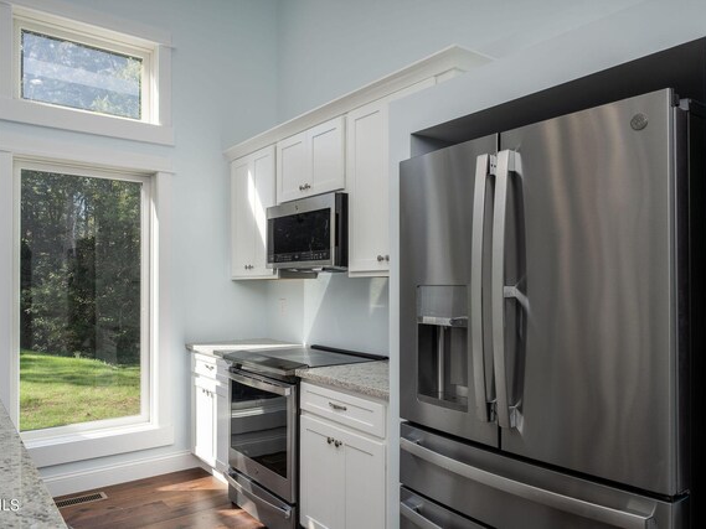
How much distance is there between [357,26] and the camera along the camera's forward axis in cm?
350

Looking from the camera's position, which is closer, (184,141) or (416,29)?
(416,29)

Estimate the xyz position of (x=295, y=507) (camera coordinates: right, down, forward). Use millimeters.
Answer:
(-275, 1173, 2694)

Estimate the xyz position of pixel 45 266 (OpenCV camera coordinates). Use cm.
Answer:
(-194, 2, 352)

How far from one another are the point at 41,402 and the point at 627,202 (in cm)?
356

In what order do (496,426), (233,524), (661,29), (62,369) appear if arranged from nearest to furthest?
(661,29), (496,426), (233,524), (62,369)

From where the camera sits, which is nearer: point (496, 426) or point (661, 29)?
point (661, 29)

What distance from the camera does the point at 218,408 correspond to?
343 cm

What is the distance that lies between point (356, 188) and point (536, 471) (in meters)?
1.71

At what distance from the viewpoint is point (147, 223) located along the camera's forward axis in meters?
3.90

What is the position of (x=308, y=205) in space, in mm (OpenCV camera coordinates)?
(-246, -327, 3071)

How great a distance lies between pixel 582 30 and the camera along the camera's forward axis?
4.65ft

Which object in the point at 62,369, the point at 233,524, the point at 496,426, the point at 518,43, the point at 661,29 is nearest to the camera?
the point at 661,29

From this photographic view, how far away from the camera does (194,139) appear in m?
4.00

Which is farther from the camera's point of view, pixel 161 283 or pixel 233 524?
pixel 161 283

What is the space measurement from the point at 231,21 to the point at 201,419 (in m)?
2.89

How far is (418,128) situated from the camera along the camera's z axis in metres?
1.93

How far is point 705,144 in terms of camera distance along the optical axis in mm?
1282

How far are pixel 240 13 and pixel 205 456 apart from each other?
3213mm

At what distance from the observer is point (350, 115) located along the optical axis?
285cm

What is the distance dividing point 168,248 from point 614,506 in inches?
129

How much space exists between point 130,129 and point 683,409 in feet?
11.6

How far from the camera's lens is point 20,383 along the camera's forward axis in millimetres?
3429
